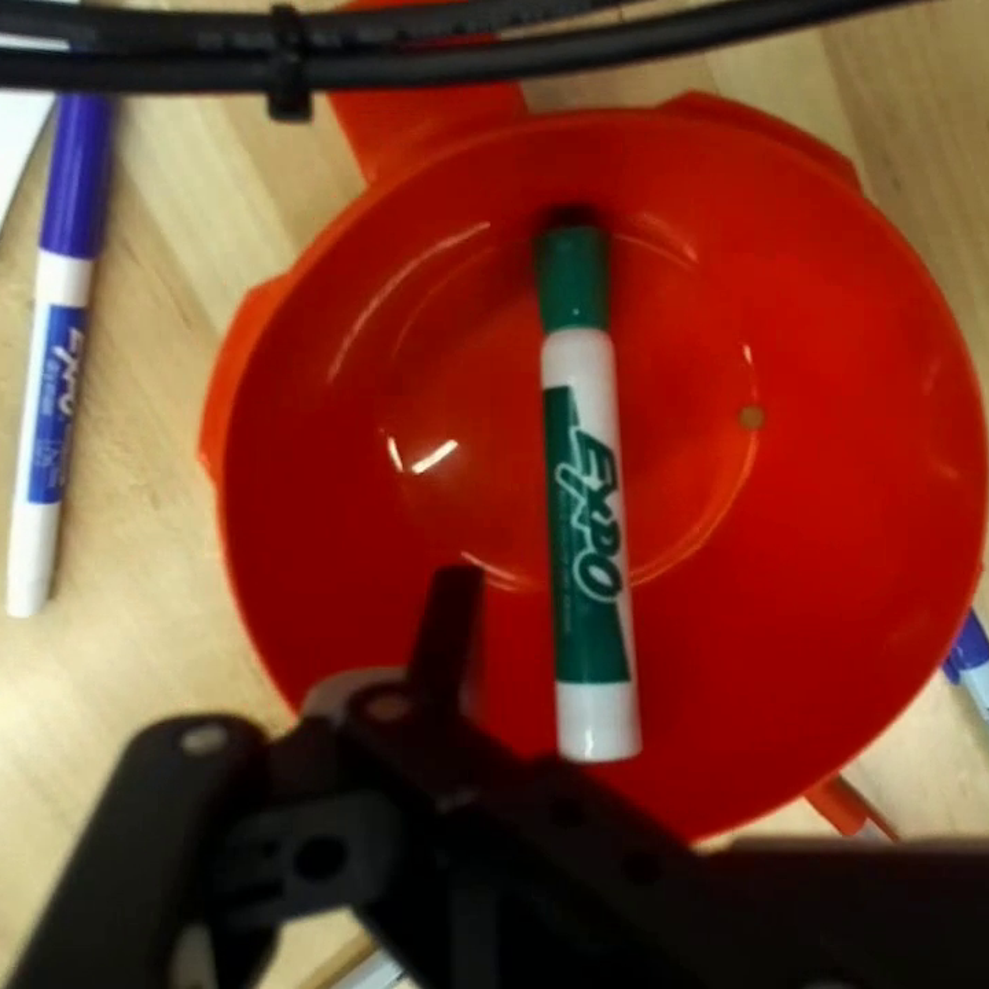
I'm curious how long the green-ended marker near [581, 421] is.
11.9 cm
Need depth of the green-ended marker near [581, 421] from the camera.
22.0 cm
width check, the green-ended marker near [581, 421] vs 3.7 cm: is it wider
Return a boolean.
False
